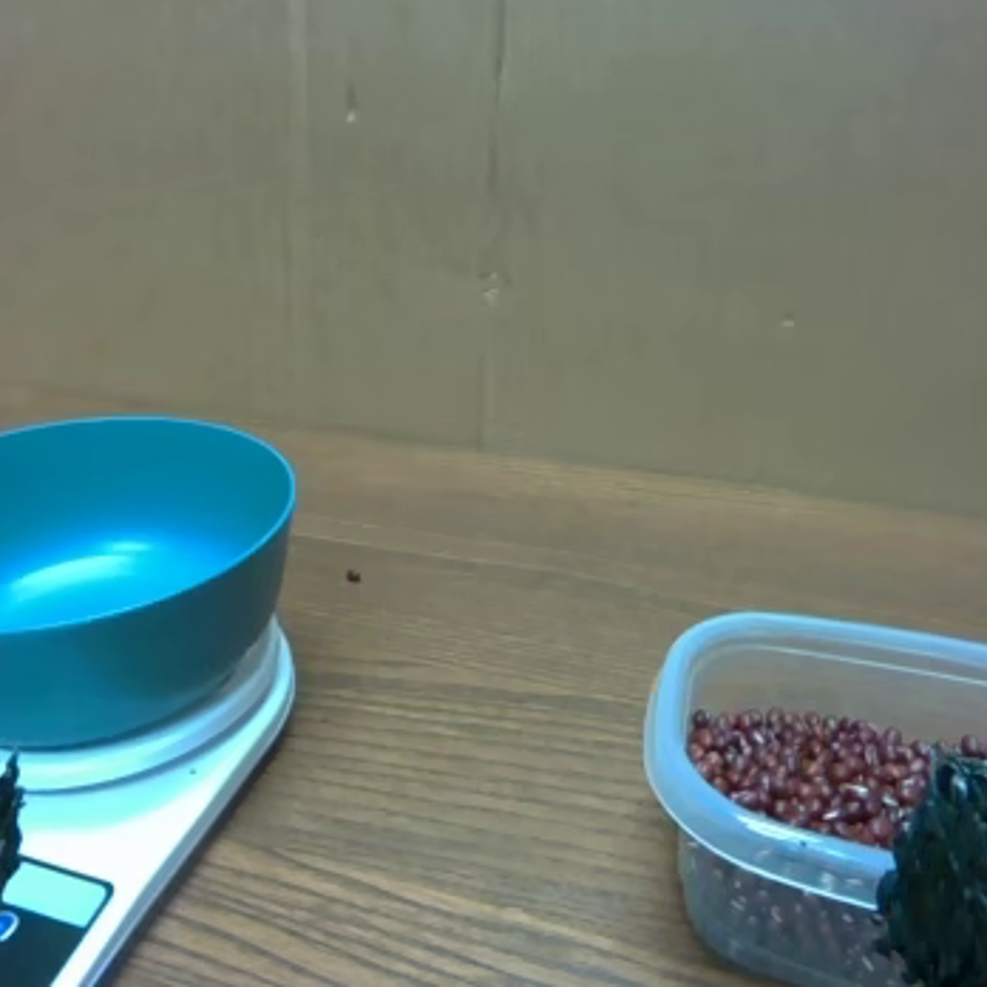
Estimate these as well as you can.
[INFO] fingertips to the white scale at 126,801 along approach axis: 0.164m
[INFO] sideways move to the white scale at 126,801: left 0.118m
[INFO] tool tip to the blue bowl at 43,571 along axis: 0.271m
[INFO] the blue bowl at 43,571 offset left or right: left 0.186m
